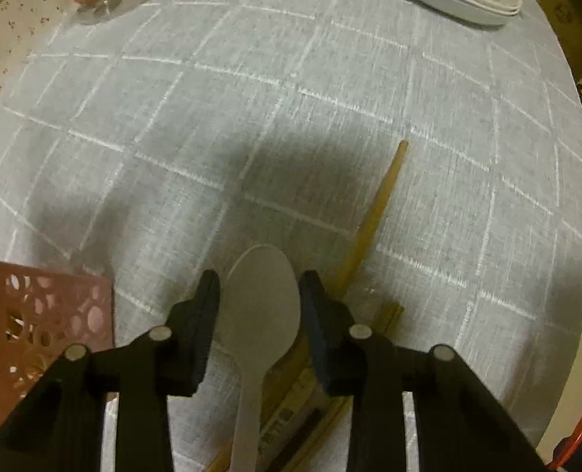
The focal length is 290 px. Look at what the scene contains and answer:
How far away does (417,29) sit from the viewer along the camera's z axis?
0.163 m

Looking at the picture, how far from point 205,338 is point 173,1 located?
0.856 ft

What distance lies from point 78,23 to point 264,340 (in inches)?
13.36

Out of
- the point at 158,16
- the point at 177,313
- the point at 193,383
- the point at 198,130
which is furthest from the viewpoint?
the point at 158,16

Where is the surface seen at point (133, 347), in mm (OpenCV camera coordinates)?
(-43, 33, 69)

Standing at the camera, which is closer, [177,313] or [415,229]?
[177,313]

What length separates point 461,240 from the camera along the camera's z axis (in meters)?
0.135

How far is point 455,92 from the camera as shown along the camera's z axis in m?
0.152

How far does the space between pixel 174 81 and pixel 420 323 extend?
19.9cm

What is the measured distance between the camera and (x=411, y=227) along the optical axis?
13.6 centimetres

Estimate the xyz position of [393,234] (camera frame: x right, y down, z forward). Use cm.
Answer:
(5.1, 0.0, 13.6)

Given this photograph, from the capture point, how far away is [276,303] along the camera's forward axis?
125 millimetres

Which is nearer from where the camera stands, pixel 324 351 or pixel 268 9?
pixel 324 351

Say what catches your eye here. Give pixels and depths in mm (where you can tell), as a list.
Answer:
- pink holder (15, 334)
- white spoon (259, 325): 122 mm

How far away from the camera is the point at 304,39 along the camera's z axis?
158 mm

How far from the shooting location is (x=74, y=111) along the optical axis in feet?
0.488

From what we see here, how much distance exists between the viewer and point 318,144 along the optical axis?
0.144 m

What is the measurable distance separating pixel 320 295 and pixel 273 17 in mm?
188
